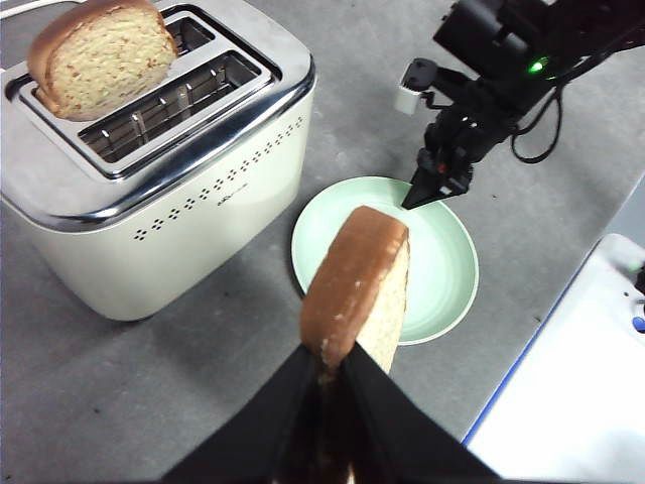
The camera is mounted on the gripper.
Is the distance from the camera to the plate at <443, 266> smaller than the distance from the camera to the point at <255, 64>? No.
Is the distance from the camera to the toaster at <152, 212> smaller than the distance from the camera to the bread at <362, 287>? No.
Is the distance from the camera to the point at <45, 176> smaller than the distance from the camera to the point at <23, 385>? Yes.
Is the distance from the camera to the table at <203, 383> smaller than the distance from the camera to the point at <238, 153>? No.
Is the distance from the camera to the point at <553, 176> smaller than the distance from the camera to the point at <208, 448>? No.
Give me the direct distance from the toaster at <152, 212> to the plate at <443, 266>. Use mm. 326
